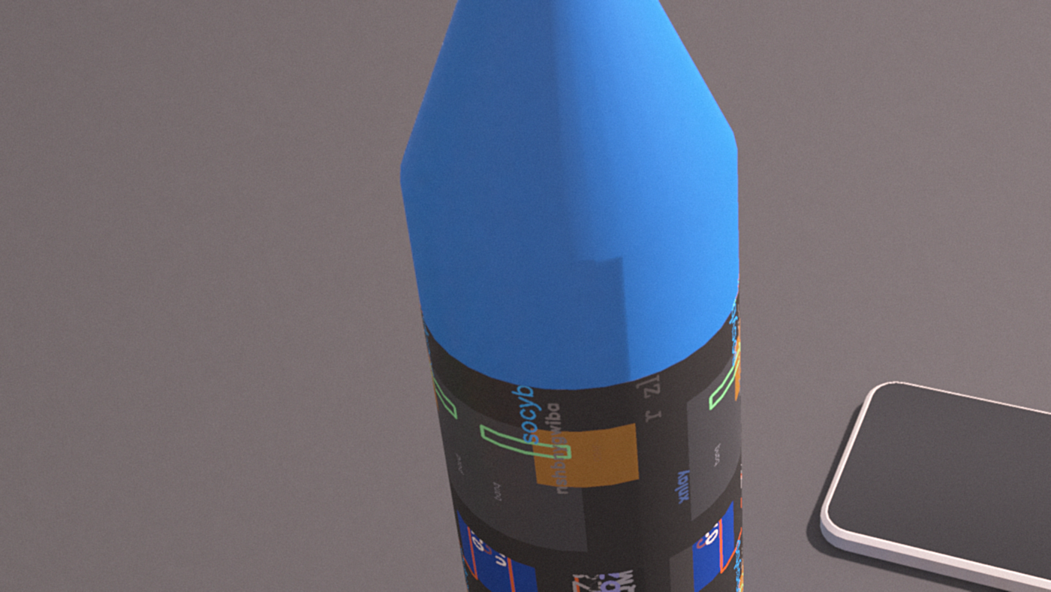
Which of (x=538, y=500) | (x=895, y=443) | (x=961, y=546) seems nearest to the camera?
(x=538, y=500)

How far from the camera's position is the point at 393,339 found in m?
0.635

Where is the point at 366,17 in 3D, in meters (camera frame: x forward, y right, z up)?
(0.819, -0.075, 0.132)

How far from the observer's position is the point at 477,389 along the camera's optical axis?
1.293ft

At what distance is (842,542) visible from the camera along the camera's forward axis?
0.533 m

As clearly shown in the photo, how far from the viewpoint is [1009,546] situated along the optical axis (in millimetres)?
521

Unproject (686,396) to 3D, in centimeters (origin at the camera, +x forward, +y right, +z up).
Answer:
(39.4, 3.7, -2.3)

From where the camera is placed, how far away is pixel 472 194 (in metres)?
0.362

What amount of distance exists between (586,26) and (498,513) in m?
0.130

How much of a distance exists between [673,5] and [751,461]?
0.300 meters

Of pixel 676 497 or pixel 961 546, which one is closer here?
pixel 676 497

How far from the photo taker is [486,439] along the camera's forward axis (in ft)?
1.324

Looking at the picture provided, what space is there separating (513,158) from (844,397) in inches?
10.49

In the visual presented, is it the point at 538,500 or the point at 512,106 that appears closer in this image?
the point at 512,106

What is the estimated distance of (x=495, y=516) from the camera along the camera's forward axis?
0.420m

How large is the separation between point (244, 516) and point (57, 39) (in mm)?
350

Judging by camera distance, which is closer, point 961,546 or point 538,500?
point 538,500

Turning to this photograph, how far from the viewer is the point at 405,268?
66.7 cm

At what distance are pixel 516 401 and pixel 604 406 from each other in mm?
20

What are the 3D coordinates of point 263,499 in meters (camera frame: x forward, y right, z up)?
(0.576, -0.087, -0.068)

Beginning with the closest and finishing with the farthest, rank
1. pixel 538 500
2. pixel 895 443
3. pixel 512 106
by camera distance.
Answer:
pixel 512 106 < pixel 538 500 < pixel 895 443

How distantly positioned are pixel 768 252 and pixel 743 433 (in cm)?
9.9

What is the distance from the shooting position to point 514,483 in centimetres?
40.7
